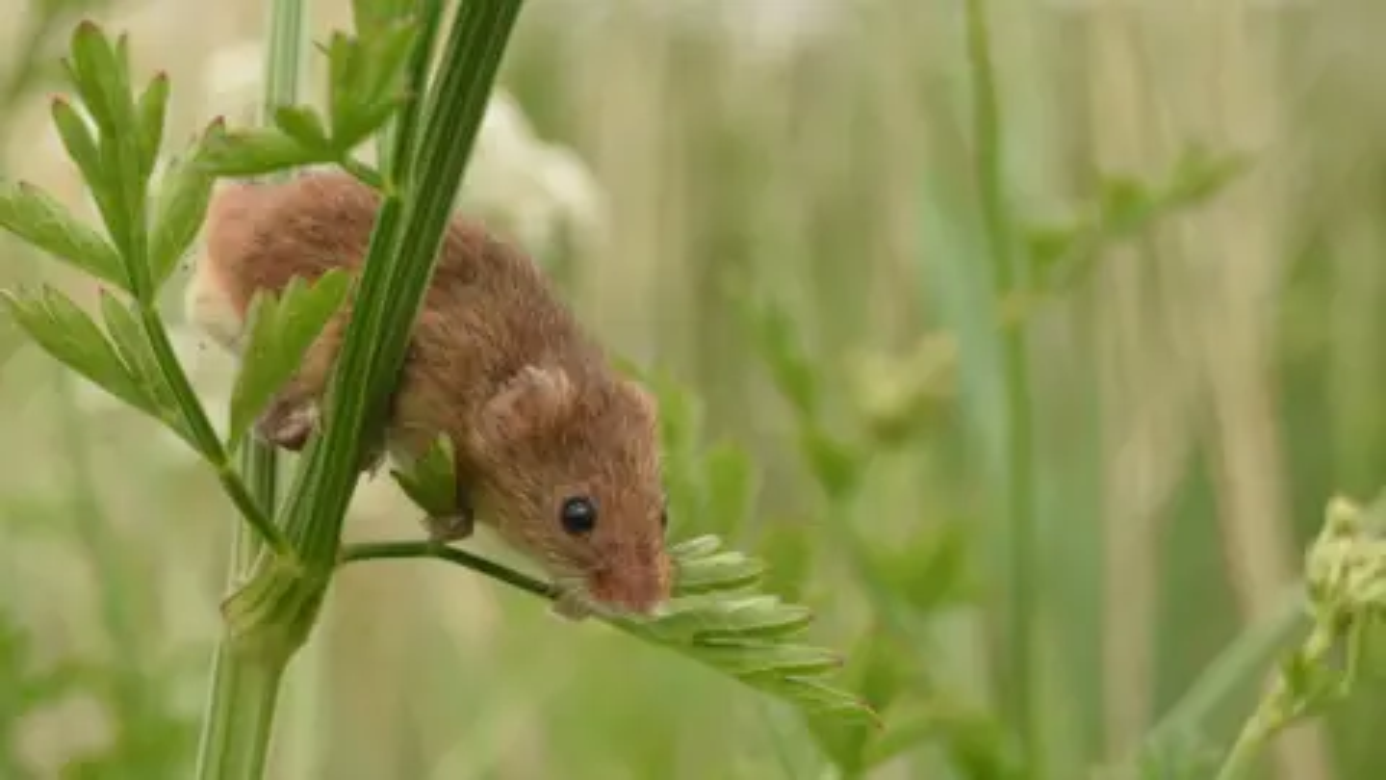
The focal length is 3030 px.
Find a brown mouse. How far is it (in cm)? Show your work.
Position in the image: (469, 385)
Edges: (220, 189), (671, 564)
Size in pixels = √((671 − 220)² + (564 − 189)²) = 587 px
Physical size ≈ 5.6 cm
Distance from the camera = focal length × physical size / size in pixels = 3030 × 5.6 / 587 = 28.9 cm
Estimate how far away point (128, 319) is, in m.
0.273
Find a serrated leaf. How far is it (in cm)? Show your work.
Position in the image: (281, 342)
Edges: (229, 434), (336, 270)
Size in pixels = √((336 − 229)² + (434 − 270)²) = 196 px
Physical size ≈ 1.7 cm
Distance from the camera = focal length × physical size / size in pixels = 3030 × 1.7 / 196 = 26.3 cm
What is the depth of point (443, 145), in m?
0.255
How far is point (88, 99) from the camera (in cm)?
26.3
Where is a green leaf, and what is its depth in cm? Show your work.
Position in the image: (746, 634)
Edges: (671, 553), (876, 723)
Size in pixels = √((876 − 671)² + (723 − 553)²) = 266 px
Physical size ≈ 2.5 cm
Distance from the camera = focal length × physical size / size in pixels = 3030 × 2.5 / 266 = 28.5 cm
